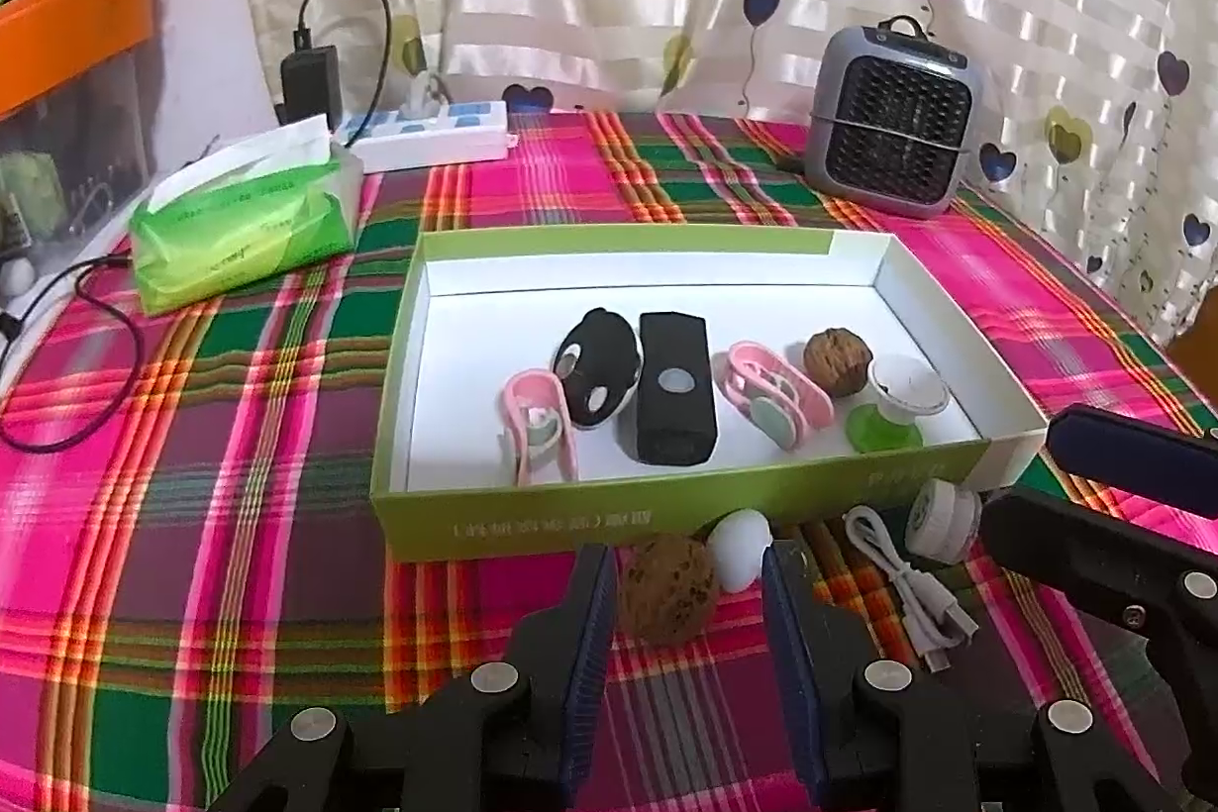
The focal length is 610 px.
Prompt: Let me know whether the walnut at [838, 359] exceeds 6 cm in width.
Response: No.

Prompt: Camera-to-pink clip at [756, 377] range?
Response: Roughly 23.4 cm.

Prompt: For this image, determine the depth of the green tissue pack.
Response: Roughly 25.9 cm.

Prompt: Camera distance of the walnut at [838, 359]?
Response: Roughly 24.7 cm.

Prompt: How much distance lies between the green tissue pack at [266, 207] and the walnut at [838, 359], point to point?
Response: Roughly 30.2 cm.

